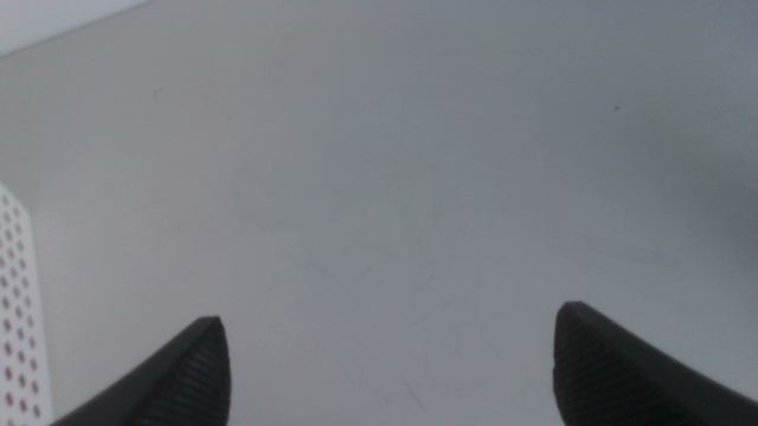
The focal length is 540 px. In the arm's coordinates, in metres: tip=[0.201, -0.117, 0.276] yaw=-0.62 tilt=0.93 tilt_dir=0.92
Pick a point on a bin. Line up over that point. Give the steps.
Bin: pixel (14, 320)
Where the gripper would land: below the image
Offset right in the image ≈ -0.229 m
Offset up in the image ≈ 0.091 m
Image right, in the arm's axes = (cos(yaw), sin(yaw)) = (cos(-0.62), sin(-0.62)) = (0.814, -0.581)
Image up, in the arm's axes = (-sin(yaw), cos(yaw)) = (0.581, 0.814)
Move = offset right * image right + offset up * image up = -0.229 * (0.814, -0.581) + 0.091 * (0.581, 0.814) = (-0.134, 0.207) m
Goal = tip + move = (0.201, -0.117) + (-0.134, 0.207) = (0.067, 0.090) m
Length of the move = sqrt((-0.134)^2 + 0.207^2) = 0.247 m
Lined up before the move (within 0.02 m)? 0.247 >= 0.02, so no
